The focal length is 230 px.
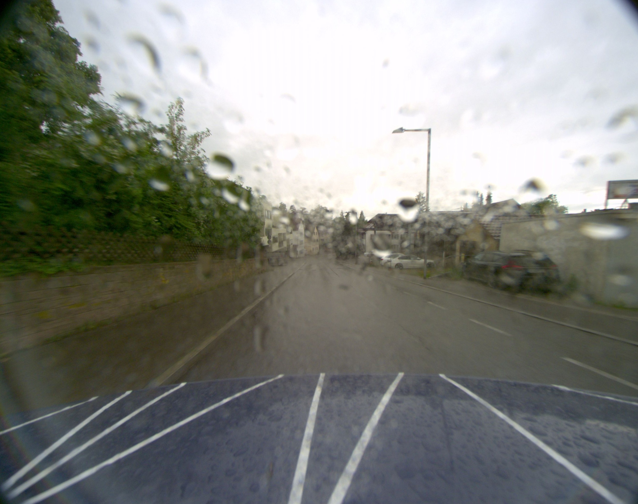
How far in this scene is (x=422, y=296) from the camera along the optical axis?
8.64 metres

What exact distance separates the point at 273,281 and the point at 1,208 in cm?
1041

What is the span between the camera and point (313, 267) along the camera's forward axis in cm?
2786

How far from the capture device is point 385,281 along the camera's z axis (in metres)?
13.7

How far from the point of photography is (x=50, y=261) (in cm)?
458

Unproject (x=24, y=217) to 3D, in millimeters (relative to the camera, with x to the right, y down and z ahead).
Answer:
(-4726, -546, 3843)

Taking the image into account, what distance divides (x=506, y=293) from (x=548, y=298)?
1287mm

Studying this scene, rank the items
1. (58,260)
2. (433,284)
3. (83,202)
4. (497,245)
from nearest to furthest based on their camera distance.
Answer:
1. (58,260)
2. (83,202)
3. (433,284)
4. (497,245)

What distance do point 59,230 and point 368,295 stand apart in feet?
28.1

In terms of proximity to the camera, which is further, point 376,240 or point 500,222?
point 376,240

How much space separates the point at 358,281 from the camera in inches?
539

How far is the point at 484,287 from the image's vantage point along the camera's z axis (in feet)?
32.5

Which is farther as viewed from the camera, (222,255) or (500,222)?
(500,222)

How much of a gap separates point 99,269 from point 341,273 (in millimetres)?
16673

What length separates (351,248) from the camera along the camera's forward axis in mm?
56686

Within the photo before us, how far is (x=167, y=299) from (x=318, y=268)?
20.3 metres

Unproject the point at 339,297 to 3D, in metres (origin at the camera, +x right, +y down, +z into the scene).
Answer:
(0.80, 1.72, 8.77)

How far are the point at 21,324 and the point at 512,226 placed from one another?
1614 cm

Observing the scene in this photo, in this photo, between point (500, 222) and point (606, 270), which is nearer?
point (606, 270)

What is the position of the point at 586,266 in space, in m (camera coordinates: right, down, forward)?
(8.48, 0.47, 7.18)

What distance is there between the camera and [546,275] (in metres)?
7.53

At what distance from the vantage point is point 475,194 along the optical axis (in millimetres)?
52274

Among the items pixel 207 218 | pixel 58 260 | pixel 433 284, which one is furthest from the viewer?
pixel 433 284
